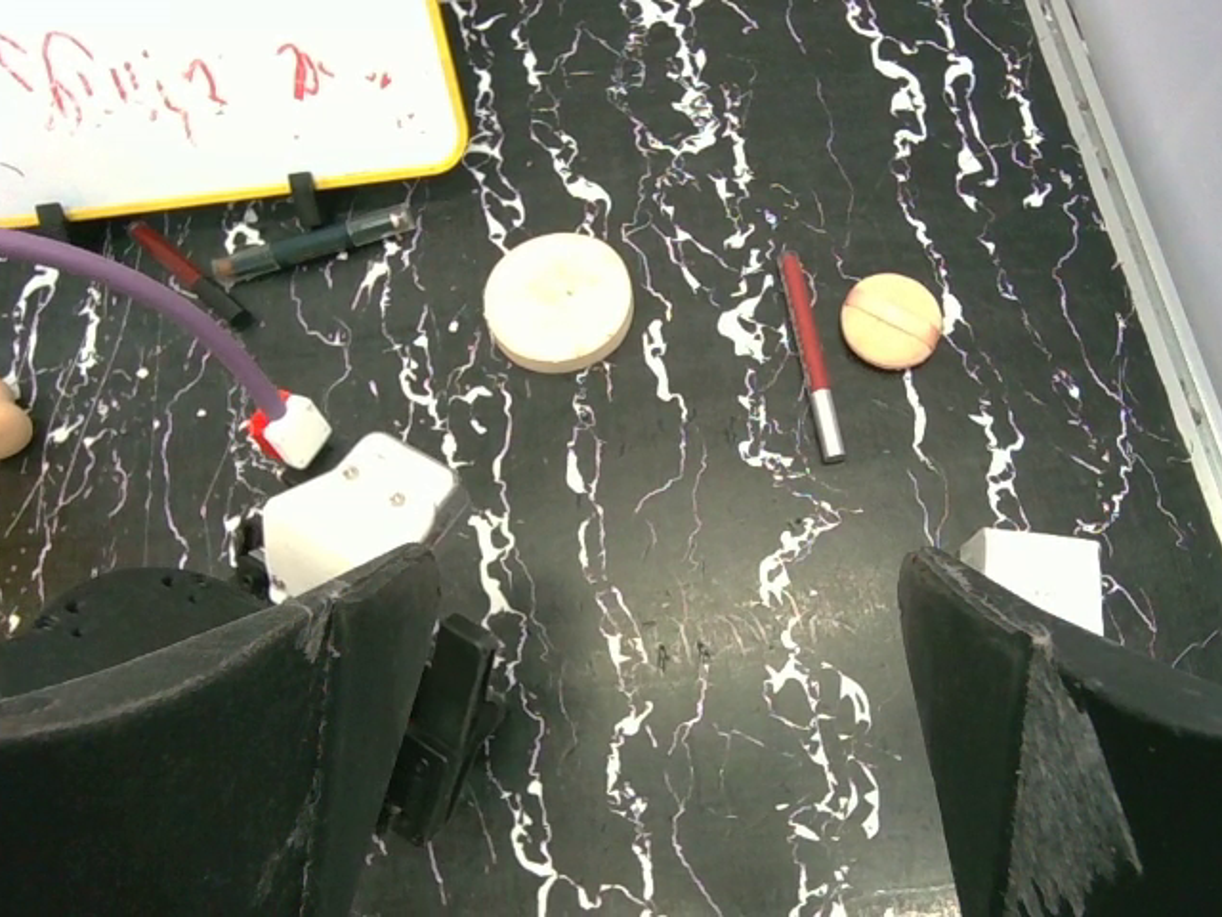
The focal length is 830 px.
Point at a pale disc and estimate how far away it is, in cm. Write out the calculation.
Pixel: (560, 281)
Opposite edges: (484, 302), (632, 302)
Apparent span = 632 - 484 = 148 px
Actual span ≈ 8.8 cm
Distance from the camera = focal length · actual span / apparent span = 830 · 8.8 / 148 = 49.4 cm
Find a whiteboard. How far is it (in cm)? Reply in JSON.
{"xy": [100, 106], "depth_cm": 46.8}
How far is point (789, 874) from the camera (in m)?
0.403
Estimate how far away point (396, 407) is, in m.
0.484
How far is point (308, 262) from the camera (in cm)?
51.5
